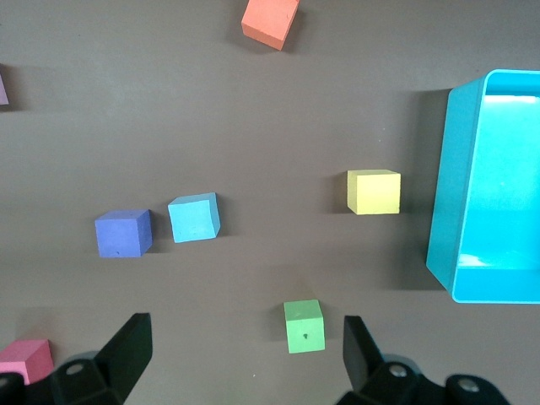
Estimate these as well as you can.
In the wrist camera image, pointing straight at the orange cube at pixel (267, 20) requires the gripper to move up.
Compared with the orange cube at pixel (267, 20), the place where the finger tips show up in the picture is lower.
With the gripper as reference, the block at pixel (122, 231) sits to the left.
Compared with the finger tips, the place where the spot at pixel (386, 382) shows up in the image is lower.
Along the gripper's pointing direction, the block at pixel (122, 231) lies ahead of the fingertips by 13 in.
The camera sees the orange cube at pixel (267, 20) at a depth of 17 in.
